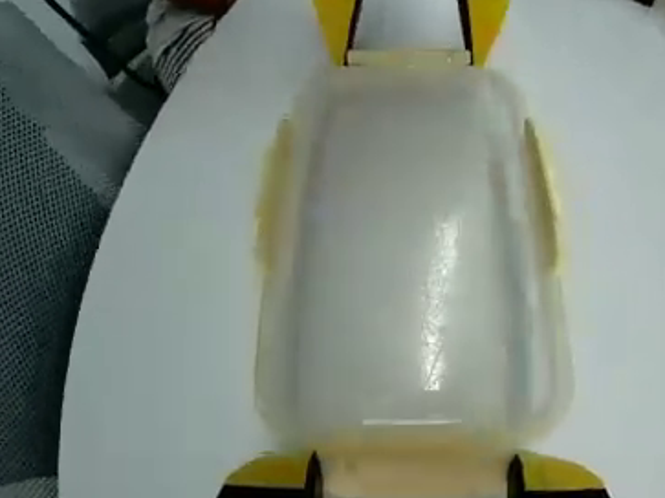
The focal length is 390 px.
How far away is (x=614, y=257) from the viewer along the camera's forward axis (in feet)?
0.55

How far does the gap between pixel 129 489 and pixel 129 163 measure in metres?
0.22

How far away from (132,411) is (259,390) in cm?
7.5

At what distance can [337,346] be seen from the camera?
16.5 cm

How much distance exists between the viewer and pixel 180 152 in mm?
239

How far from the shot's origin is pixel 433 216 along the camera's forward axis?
0.18 meters

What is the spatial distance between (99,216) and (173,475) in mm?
196

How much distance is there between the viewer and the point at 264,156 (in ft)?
0.74

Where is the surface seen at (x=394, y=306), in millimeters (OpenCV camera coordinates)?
(27, 25, 169)

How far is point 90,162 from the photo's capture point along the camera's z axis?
0.821 feet

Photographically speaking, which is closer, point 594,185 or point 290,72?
point 594,185

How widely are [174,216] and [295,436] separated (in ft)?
0.46

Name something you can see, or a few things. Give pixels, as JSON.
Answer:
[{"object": "container", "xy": [420, 268]}]

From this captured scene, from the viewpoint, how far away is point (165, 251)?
0.21 meters

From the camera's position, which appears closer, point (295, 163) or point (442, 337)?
point (442, 337)

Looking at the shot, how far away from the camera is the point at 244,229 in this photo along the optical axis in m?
0.20

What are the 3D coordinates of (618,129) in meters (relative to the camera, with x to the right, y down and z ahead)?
(0.190, -0.090, 0.205)

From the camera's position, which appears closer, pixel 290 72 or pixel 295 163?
pixel 295 163
